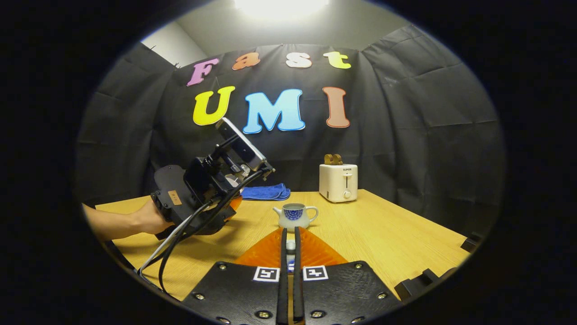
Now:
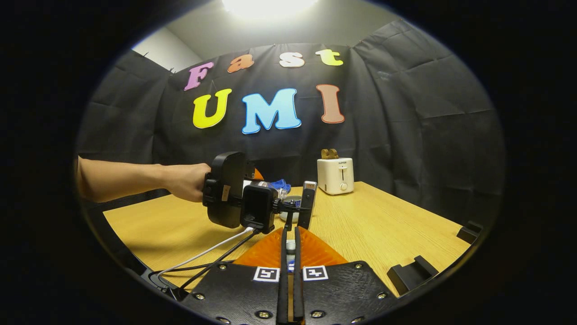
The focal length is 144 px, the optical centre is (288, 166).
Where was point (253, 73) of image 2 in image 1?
[258, 71]
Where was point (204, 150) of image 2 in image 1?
[202, 147]
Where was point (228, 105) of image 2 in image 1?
[230, 103]
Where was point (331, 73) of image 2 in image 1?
[338, 76]
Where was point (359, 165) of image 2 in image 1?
[362, 172]
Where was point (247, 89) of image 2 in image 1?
[251, 87]
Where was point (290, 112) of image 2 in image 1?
[294, 114]
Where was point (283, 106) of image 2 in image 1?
[287, 107]
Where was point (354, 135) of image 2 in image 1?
[358, 141]
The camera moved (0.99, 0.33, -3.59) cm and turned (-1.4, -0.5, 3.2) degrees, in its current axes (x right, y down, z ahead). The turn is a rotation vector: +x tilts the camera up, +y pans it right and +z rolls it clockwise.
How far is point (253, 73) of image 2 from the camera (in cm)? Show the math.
Same point in image 1: (258, 71)
Lens distortion: too large to triangulate
Estimated depth ~ 79.6 cm
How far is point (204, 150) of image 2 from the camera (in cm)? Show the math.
Same point in image 1: (202, 147)
Lens distortion: too large to triangulate
Estimated depth ~ 78.5 cm
